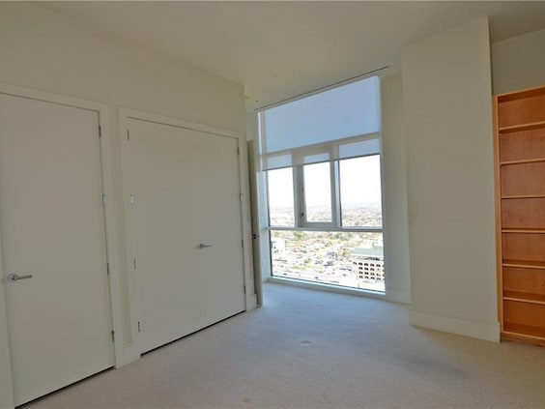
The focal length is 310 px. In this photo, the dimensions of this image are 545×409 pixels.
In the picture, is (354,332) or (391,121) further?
(391,121)

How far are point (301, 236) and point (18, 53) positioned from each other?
4.00 m

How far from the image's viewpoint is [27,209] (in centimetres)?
227

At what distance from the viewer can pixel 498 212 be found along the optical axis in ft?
9.19

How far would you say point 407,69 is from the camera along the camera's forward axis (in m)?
3.21

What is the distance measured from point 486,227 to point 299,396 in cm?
220

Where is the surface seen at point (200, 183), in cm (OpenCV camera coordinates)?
(-79, -23, 348)

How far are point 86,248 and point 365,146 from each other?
3375 mm

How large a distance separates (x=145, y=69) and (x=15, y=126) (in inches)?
48.0

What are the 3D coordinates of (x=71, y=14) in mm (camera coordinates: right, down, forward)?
(-1564, -1471, 2469)

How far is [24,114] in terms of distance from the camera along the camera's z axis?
7.44 feet

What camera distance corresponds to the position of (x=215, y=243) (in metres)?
3.63

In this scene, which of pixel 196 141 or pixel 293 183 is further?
pixel 293 183

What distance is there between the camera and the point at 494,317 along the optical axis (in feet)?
9.28

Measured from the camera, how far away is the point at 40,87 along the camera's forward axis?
7.69 ft

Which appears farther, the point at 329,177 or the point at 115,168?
the point at 329,177

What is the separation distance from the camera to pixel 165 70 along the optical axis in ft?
10.4

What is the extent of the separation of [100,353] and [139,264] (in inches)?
30.1

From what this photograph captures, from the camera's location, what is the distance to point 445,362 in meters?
2.51

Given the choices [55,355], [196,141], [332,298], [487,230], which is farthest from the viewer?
[332,298]

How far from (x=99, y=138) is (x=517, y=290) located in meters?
4.10

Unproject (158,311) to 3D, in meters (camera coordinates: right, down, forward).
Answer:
(-1.09, 1.03, 3.04)

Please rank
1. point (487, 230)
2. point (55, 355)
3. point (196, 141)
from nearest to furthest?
point (55, 355) < point (487, 230) < point (196, 141)
